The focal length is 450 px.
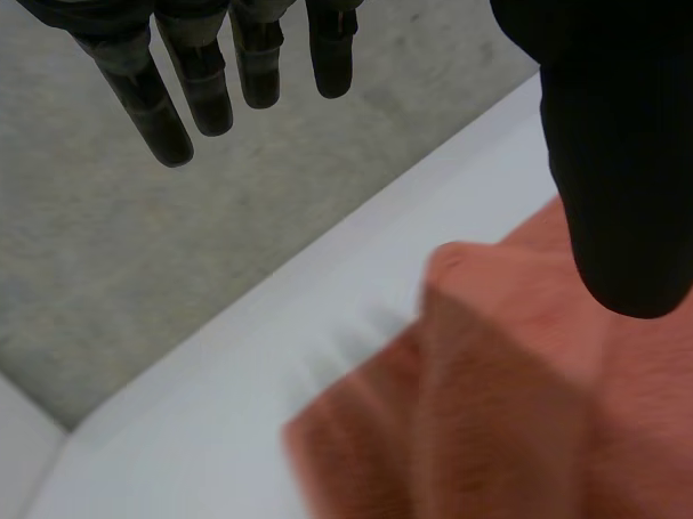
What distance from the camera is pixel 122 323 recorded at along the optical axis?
574 millimetres

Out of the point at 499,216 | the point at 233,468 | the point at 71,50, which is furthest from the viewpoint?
the point at 71,50

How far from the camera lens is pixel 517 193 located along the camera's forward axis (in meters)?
0.379

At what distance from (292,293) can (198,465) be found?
219mm

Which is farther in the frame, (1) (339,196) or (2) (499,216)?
(1) (339,196)

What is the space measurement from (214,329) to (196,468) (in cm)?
27.1

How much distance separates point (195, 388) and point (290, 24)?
45.8 cm

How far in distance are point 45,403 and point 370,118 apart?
1.856 ft

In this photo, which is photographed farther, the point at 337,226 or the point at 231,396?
the point at 337,226

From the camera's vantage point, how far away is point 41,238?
53.2 cm

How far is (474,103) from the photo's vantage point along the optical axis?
669 millimetres

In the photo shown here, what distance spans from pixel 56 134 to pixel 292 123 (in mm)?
280

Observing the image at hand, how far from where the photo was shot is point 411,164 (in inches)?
25.73

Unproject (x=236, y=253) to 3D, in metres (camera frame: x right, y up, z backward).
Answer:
(-0.147, 0.008, -0.603)

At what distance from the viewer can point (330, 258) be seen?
51.8 cm

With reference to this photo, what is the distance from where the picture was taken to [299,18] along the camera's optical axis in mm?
578

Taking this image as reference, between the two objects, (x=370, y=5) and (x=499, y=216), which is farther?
(x=370, y=5)

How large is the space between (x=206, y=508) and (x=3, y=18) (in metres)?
0.552

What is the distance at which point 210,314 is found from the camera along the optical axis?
0.602 metres

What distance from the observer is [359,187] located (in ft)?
2.094

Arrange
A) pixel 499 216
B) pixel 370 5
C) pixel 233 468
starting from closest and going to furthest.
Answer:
pixel 233 468 < pixel 499 216 < pixel 370 5

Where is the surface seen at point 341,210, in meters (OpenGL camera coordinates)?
(-0.007, 0.069, -0.635)

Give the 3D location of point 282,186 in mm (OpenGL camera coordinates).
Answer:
(-86, 99, -607)
